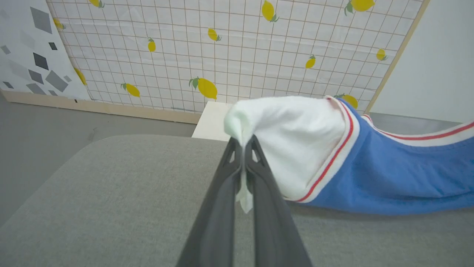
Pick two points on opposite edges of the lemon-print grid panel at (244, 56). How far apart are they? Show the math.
True span ≈ 124.3 cm
Opposite edges: (70, 56), (394, 56)
Apparent span = 394 - 70 = 324 px
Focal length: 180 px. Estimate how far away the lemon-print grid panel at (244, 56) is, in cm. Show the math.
Depth = focal length × true span / apparent span = 180 × 124.3 / 324 = 69.1 cm
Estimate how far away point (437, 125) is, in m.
0.96
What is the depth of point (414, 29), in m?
0.56
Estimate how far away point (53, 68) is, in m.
0.75
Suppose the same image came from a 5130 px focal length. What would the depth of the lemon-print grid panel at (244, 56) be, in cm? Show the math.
Depth = focal length × true span / apparent span = 5130 × 124.3 / 324 = 1968.1 cm
